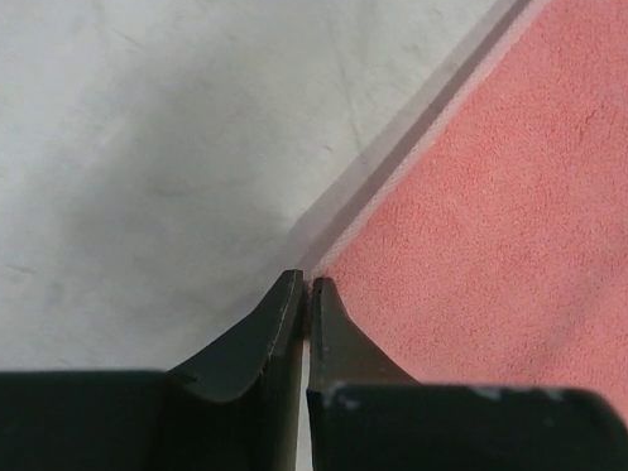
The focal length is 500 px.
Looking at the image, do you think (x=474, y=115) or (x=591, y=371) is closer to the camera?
(x=474, y=115)

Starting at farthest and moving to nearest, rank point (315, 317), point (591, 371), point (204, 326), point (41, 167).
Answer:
1. point (591, 371)
2. point (204, 326)
3. point (41, 167)
4. point (315, 317)

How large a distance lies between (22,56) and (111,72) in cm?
2.3

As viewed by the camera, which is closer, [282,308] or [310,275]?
[282,308]

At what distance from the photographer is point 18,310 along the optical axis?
0.15m

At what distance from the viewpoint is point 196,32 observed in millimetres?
141

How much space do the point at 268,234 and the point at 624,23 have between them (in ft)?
0.46

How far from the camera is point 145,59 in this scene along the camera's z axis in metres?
0.14

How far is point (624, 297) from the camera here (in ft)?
0.63

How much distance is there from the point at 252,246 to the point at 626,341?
6.11 inches

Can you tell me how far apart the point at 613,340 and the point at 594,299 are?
0.02 meters

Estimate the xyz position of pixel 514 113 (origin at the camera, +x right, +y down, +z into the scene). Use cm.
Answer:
(6.8, -4.2, 16.7)

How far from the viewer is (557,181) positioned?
17.5cm

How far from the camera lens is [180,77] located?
14.2 centimetres

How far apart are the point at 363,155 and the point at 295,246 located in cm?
3.7

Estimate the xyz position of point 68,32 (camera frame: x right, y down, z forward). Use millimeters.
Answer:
(-66, -55, 134)

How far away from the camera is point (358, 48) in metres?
0.15

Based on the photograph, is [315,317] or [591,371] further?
[591,371]

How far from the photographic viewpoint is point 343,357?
86 mm

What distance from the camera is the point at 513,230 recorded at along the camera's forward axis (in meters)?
0.18

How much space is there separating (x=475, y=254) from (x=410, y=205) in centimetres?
3.1

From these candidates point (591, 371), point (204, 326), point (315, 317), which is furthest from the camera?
point (591, 371)

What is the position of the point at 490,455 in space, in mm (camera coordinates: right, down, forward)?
(11, 14, 31)
